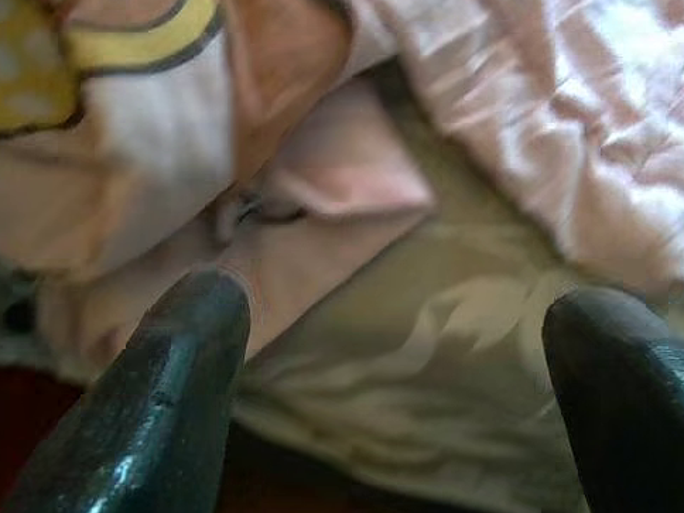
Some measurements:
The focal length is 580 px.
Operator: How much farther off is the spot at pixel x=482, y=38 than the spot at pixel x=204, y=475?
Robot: 0.191 m
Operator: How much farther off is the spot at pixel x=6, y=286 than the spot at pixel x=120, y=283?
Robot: 0.045 m
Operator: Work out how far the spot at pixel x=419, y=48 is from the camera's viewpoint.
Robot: 0.250 m
